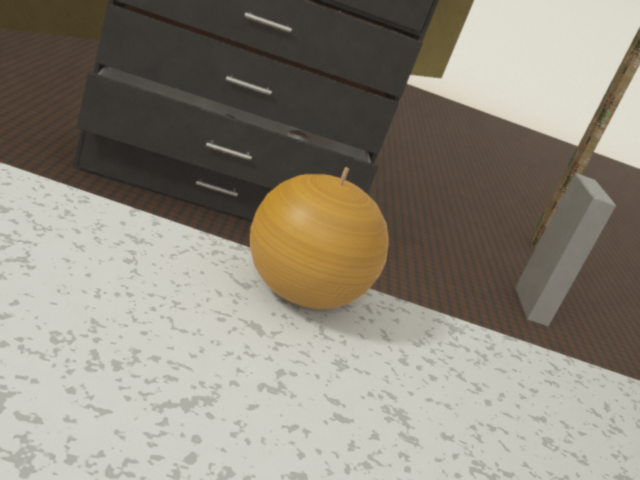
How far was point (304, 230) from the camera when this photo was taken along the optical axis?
15.36 inches

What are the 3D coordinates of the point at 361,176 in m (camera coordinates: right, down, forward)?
(0.106, -0.162, 1.881)

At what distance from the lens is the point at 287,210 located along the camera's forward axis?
1.302ft

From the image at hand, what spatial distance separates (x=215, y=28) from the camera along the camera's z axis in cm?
176.8

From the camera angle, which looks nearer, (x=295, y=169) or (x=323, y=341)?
(x=323, y=341)

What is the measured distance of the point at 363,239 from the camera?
1.301 feet

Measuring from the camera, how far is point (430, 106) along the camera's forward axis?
4.314m

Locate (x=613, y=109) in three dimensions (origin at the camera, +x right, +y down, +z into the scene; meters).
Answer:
(0.992, -0.441, 2.491)

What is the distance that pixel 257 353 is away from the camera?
374 mm

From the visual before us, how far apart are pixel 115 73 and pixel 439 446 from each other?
72.53 inches

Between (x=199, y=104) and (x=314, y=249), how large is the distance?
1732mm

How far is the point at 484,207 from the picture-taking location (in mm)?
2943

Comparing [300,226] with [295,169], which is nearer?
[300,226]

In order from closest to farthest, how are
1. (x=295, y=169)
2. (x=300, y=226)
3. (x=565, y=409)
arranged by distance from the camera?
(x=300, y=226) < (x=565, y=409) < (x=295, y=169)

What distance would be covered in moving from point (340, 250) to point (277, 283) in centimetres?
4.2

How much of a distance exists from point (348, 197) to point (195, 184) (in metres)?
1.658

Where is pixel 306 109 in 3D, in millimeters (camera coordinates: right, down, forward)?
(-34, -329, 1858)

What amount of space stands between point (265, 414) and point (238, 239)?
5.381 feet

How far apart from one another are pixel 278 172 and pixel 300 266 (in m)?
1.494

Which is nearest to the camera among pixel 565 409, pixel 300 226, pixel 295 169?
pixel 300 226

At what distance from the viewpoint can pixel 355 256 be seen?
39.5 cm

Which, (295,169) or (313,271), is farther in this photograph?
(295,169)

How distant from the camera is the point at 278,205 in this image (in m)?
0.402
